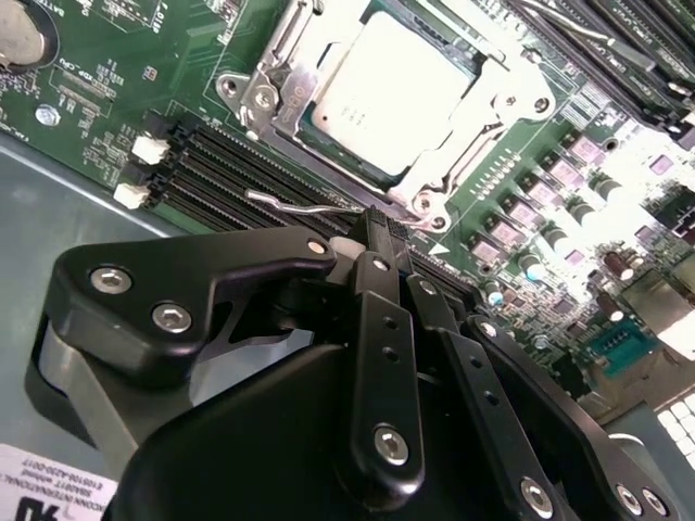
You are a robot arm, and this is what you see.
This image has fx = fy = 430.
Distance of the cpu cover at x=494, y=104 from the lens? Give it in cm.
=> 14.6 cm.
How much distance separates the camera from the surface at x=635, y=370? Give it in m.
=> 0.192 m.
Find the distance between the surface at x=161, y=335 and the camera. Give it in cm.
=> 6.7 cm.
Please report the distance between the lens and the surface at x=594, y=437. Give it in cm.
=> 9.0 cm.
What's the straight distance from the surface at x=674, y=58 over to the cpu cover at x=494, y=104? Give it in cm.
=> 5.8 cm.
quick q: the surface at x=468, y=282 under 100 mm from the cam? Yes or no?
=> No.
